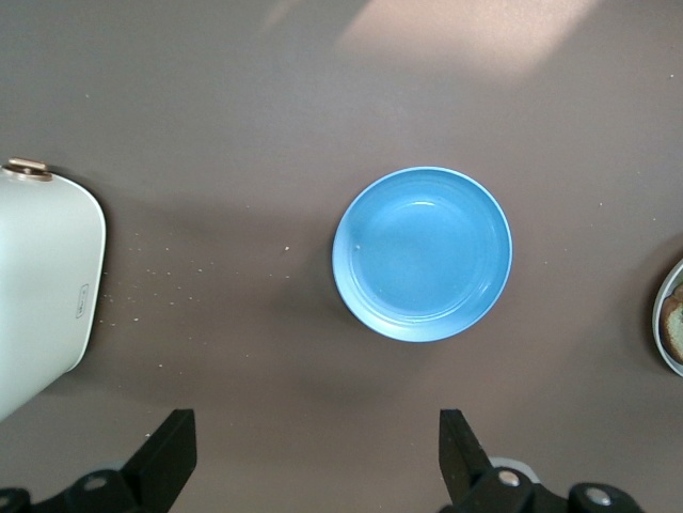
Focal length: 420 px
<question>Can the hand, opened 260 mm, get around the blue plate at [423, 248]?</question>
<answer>Yep.</answer>
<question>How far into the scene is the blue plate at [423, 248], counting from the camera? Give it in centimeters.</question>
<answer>The depth is 47.1 cm.</answer>
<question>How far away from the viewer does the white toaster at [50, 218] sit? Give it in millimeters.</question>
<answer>The camera is 359 mm from the white toaster at [50, 218].</answer>
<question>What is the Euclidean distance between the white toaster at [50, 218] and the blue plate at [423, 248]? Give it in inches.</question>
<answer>Approximately 14.4 in.</answer>
